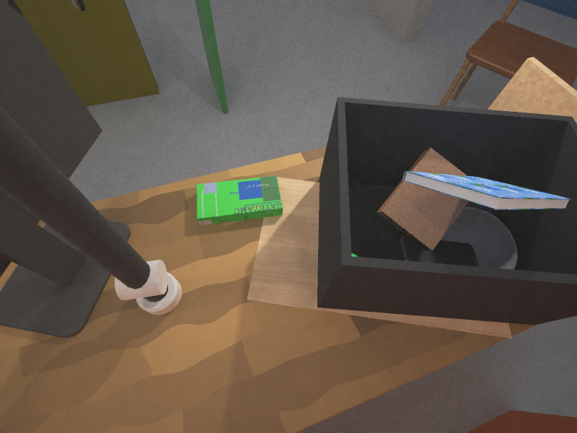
How much more distant than the book @ (x=487, y=193) is point (x=168, y=292)? Say it as you would aloud.
=> Seven inches
I'd like to know which is nearer the camera: point (x=353, y=242) or point (x=68, y=14).
=> Point (x=353, y=242)
Say whether point (x=19, y=58) is located less than 30 inches from the camera that shot this. Write 1 for yes and 0 for no.
=> 1
how far away is point (x=143, y=190) from the camera in this shot
Say it as you would aloud.
=> Twenty-five inches
